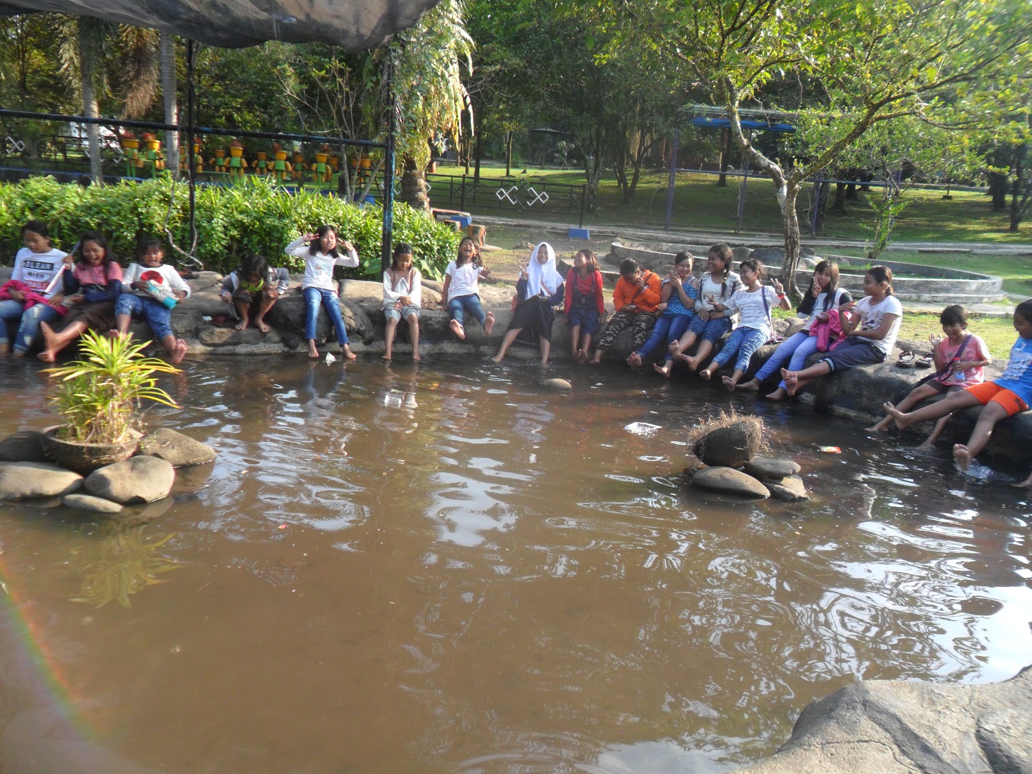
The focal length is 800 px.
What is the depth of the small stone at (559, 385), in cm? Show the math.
Edges: (541, 382), (572, 387)
Real span ~ 32.8 cm
Span in pixels = sqrt((572 - 541)**2 + (387 - 382)**2) = 31 px
Depth = focal length * real span / span in pixels = 800 * 32.8 / 31 = 846.5 cm
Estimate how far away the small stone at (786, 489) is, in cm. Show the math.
Edges: (765, 486), (803, 481)
Real span ~ 27.8 cm
Span in pixels = sqrt((803 - 765)**2 + (486 - 481)**2) = 38 px
Depth = focal length * real span / span in pixels = 800 * 27.8 / 38 = 585.3 cm
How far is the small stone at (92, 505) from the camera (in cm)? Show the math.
Edges: (62, 499), (122, 508)
Real span ~ 37.3 cm
Span in pixels = sqrt((122 - 62)**2 + (508 - 499)**2) = 61 px
Depth = focal length * real span / span in pixels = 800 * 37.3 / 61 = 489.2 cm
